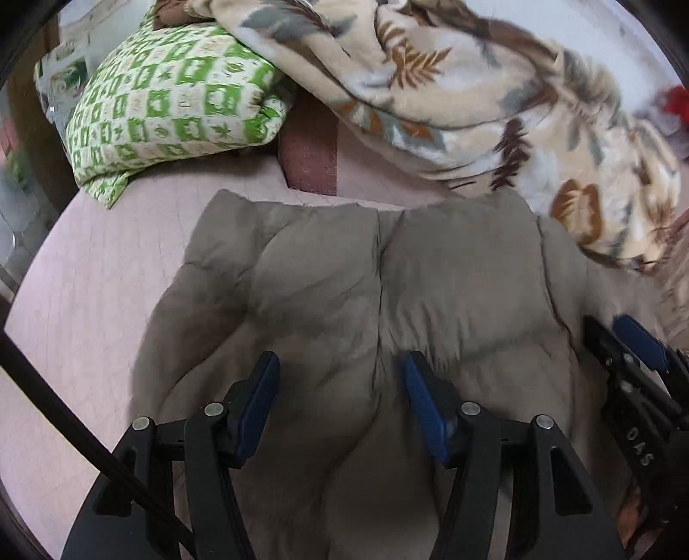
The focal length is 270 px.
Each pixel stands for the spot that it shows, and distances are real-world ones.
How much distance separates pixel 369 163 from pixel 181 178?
28.9cm

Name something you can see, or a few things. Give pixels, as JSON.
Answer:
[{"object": "pink bed", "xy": [86, 280]}]

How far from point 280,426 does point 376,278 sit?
0.086m

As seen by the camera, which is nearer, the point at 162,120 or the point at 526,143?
the point at 162,120

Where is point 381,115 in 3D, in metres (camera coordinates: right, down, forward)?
(0.042, -0.191, 0.246)

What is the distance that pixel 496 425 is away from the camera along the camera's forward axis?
0.060 meters

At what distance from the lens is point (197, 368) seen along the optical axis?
4.79 inches

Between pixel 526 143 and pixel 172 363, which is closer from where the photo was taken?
pixel 172 363

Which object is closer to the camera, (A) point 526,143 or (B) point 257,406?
(B) point 257,406

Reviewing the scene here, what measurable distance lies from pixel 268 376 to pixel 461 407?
0.071 metres

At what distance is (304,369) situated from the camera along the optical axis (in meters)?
0.111

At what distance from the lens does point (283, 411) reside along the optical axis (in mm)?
99

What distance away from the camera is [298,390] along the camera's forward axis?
0.105m

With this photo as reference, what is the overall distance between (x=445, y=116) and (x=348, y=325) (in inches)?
10.98

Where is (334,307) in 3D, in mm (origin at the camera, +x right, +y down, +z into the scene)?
(-4, 9, 127)

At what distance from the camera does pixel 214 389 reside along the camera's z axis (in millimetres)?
112

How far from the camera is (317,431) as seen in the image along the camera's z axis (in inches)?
3.67

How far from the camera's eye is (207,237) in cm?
14.9
